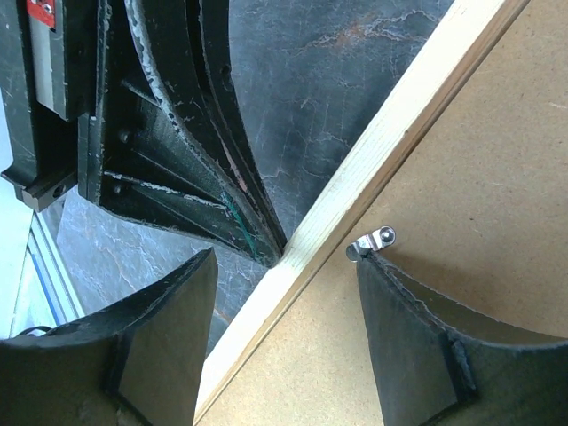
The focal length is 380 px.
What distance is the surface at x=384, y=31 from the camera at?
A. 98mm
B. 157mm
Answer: B
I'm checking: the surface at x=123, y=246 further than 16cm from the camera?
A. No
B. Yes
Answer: B
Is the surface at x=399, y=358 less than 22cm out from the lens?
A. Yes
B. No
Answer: A
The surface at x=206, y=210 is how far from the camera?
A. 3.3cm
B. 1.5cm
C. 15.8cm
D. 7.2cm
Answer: C
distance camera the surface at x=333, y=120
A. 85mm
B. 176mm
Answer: B
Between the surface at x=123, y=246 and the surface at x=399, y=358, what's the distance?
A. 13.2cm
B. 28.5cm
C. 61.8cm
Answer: B
